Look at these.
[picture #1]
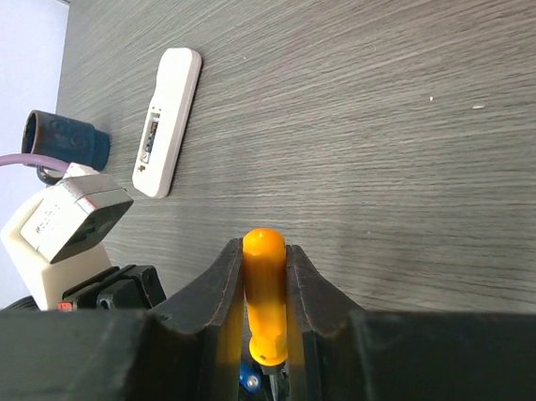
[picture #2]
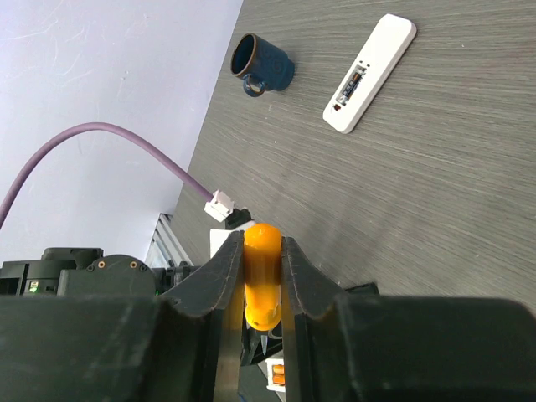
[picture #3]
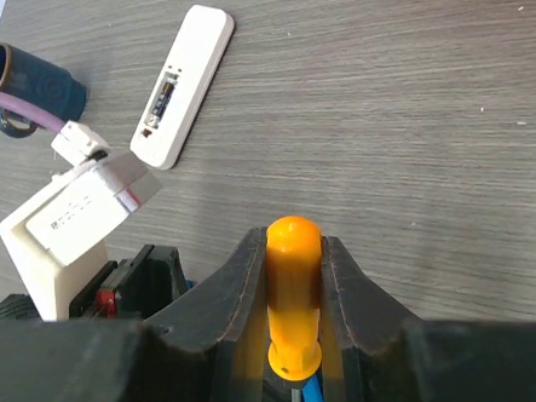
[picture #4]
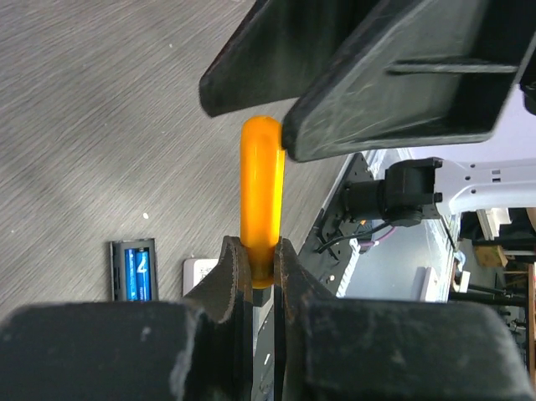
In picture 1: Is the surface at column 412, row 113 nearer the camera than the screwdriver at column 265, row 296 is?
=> no
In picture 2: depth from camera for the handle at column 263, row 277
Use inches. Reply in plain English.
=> Somewhere near 5.5 inches.
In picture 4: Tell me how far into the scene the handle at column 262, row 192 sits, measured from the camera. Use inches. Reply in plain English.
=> The depth is 4.6 inches.
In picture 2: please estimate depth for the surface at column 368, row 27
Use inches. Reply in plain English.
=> About 15.4 inches.
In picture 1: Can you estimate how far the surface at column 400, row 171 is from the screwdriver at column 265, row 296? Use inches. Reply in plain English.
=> They're about 3.6 inches apart.
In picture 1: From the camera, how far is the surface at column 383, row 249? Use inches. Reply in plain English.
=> Roughly 7.0 inches from the viewpoint.
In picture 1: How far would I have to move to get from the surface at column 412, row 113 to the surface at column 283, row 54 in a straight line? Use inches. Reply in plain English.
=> roughly 4.2 inches
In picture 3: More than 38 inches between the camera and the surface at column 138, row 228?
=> no
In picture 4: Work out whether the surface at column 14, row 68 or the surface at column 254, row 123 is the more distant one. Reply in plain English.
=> The surface at column 14, row 68 is further.
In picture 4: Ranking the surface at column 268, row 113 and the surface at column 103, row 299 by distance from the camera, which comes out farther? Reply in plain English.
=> The surface at column 268, row 113 is more distant.
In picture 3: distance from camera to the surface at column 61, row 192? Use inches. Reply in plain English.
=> I'd estimate 7.3 inches.
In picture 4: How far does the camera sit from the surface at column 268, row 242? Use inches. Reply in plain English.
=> Somewhere near 5.0 inches.
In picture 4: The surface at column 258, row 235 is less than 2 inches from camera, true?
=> no
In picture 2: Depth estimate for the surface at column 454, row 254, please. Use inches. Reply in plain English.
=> Close to 10.8 inches.
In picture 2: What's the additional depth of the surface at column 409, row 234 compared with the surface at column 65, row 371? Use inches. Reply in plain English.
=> Depth difference is 11.0 inches.
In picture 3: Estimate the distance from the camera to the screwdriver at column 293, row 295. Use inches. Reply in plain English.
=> It's 5.3 inches away.
